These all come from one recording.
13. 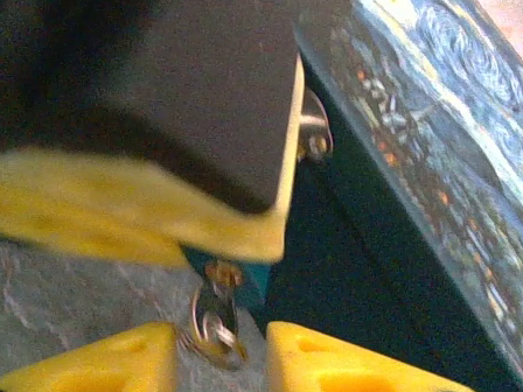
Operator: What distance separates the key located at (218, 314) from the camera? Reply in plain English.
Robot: Somewhere near 9.2 cm.
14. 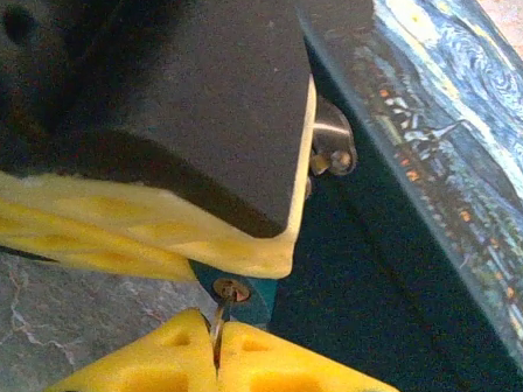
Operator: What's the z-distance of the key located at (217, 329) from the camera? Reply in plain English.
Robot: 8.7 cm, roughly.
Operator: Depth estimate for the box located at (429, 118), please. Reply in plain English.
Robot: It's about 12.4 cm away.
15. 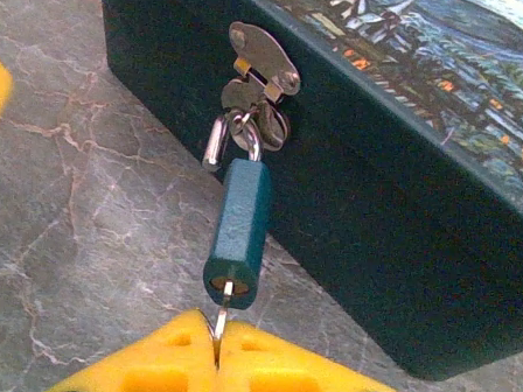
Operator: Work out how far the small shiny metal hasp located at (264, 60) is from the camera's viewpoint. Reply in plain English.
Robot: Looks like 10.0 cm.
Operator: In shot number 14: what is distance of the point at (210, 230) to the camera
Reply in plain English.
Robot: Somewhere near 6.1 cm.
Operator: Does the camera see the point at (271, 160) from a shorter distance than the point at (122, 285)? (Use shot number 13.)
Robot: Yes.
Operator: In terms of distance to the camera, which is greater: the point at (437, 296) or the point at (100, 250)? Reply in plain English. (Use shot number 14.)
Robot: The point at (437, 296) is deeper.
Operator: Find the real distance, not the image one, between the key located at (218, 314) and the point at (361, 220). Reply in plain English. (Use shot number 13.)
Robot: Somewhere around 4.2 cm.
